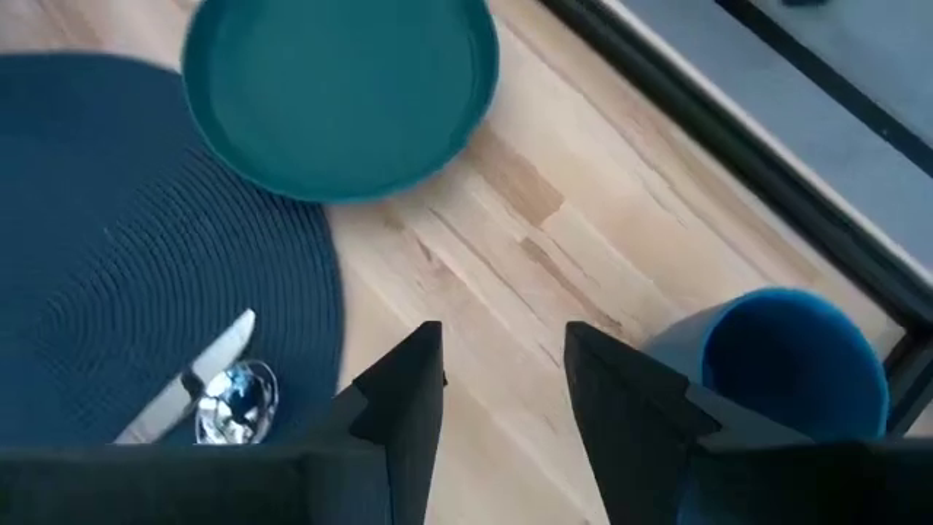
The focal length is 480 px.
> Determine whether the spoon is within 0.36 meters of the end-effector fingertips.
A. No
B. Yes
B.
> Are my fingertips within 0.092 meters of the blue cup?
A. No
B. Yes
A.
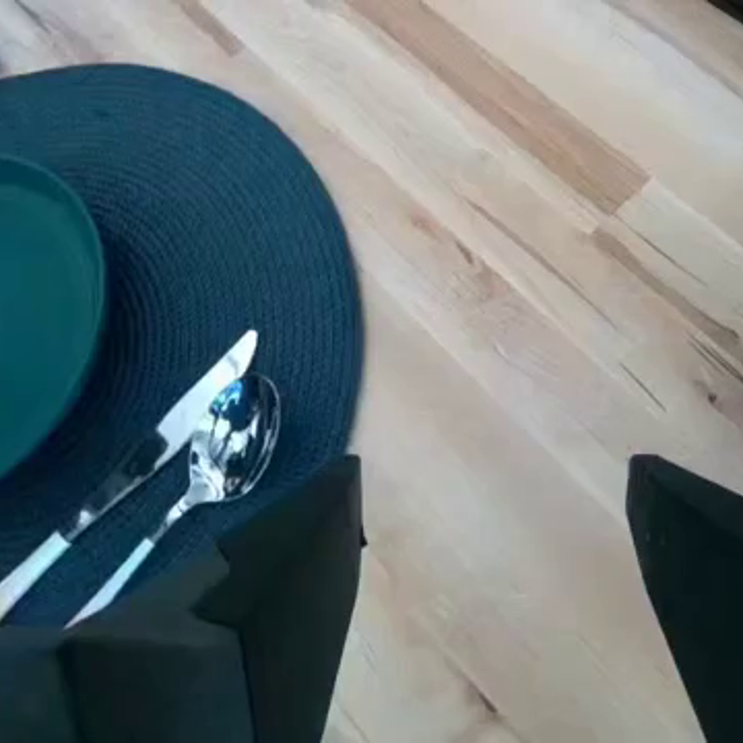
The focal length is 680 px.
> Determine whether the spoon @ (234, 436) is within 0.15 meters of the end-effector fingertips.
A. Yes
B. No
B.
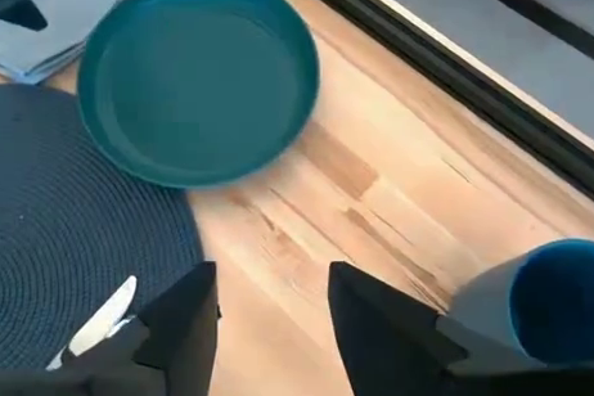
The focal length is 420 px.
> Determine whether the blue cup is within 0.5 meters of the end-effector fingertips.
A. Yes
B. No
A.
